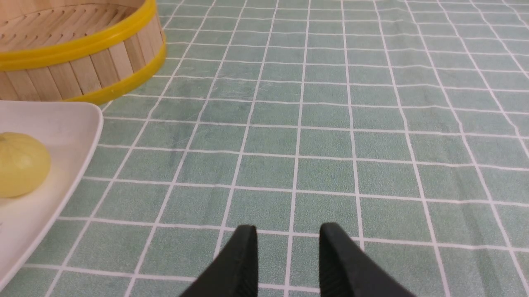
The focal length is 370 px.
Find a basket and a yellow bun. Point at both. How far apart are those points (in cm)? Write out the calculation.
Basket: at (82, 62), depth ≈ 34.9 cm
Yellow bun: at (20, 164), depth ≈ 26.6 cm
Difference across the image ≈ 9.3 cm
Depth difference = 34.9 - 26.6 = 8.3 cm
Total distance = √(difference across the image² + depth difference²) = √(9.3² + 8.3²) = 12.5 cm
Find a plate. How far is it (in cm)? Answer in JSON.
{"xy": [82, 136], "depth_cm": 32.4}
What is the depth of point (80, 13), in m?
0.490
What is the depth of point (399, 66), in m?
0.425
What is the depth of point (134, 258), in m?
0.248
